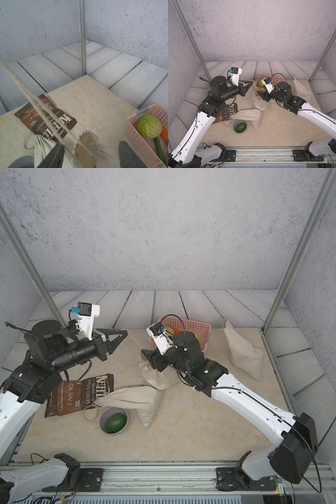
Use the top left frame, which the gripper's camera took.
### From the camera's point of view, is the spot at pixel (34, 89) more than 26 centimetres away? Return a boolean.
True

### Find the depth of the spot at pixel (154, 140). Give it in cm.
36.5 centimetres.

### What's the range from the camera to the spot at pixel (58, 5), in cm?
66.9 centimetres.

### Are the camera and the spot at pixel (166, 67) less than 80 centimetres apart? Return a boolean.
True

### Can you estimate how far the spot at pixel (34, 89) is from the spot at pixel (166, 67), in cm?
73.2 centimetres.

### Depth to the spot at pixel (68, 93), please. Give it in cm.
62.2 centimetres.

